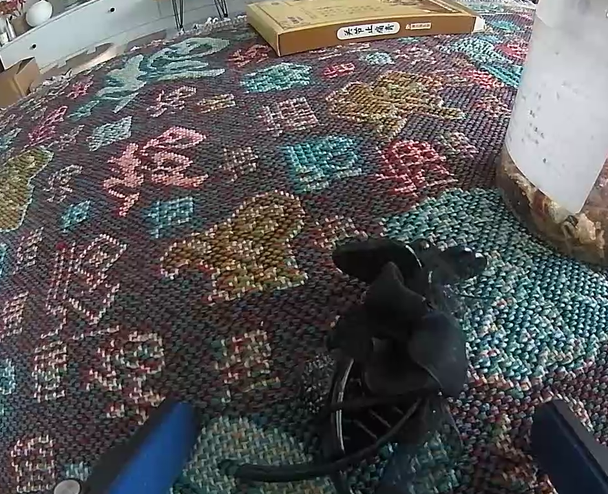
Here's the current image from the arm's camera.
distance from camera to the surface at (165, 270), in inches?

That's 6.5 in.

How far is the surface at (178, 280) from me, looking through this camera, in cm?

The camera is 16.0 cm from the surface at (178, 280).

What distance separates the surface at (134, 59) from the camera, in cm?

Around 35.9 cm.

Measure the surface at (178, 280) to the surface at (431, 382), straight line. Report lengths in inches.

They're about 4.3 in apart.

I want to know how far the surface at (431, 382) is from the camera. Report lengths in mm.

Somewhere near 98 mm.

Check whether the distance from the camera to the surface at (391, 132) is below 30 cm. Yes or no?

yes

